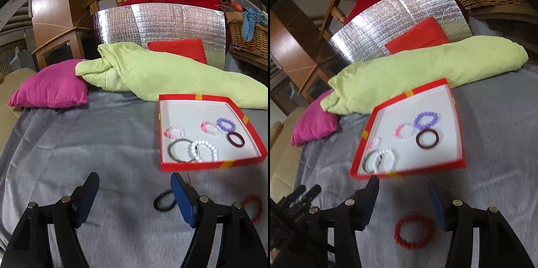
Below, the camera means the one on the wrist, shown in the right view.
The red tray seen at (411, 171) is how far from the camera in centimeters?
approx. 20.2 centimeters
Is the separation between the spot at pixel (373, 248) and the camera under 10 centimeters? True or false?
false
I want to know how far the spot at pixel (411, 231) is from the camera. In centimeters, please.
approx. 15.0 centimeters
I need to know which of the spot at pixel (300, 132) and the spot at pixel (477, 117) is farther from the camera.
the spot at pixel (300, 132)
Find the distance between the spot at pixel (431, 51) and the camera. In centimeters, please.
approx. 33.7 centimeters
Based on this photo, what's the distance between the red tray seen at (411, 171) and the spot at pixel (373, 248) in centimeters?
approx. 16.4 centimeters
